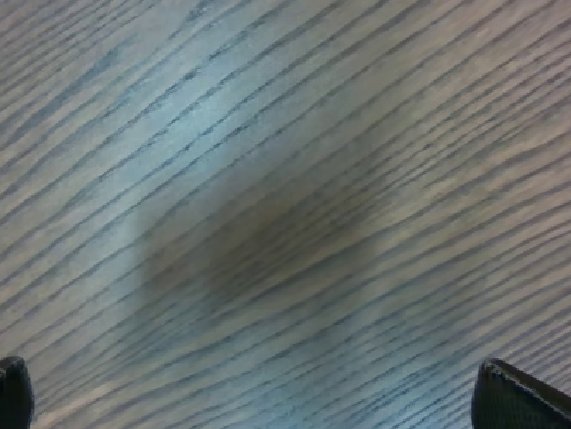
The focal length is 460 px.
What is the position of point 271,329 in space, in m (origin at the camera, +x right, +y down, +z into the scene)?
(-0.007, 0.051, 0.203)

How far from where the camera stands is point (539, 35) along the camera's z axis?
0.199 metres

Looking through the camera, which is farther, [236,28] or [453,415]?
[453,415]

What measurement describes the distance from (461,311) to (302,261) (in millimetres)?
75

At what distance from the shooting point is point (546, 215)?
208 mm

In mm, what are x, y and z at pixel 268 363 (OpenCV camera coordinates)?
(-8, 67, 205)

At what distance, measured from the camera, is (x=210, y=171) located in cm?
19.4

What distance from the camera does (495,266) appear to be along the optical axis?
0.208 meters

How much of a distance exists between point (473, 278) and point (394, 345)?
0.149ft

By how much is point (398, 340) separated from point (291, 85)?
12.2 cm

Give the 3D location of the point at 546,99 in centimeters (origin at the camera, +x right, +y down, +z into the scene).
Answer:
(11.0, -4.9, 20.2)

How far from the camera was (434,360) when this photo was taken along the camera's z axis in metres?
0.211

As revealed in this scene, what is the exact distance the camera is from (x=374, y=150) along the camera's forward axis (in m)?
0.198

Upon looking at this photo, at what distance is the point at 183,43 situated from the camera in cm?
18.8

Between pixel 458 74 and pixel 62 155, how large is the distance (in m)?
0.171

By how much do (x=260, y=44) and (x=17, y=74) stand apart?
10.3cm

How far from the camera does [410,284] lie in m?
0.206

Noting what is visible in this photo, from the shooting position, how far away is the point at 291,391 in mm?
207

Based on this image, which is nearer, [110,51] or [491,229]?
[110,51]

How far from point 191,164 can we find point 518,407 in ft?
0.484

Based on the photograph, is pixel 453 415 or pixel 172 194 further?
pixel 453 415
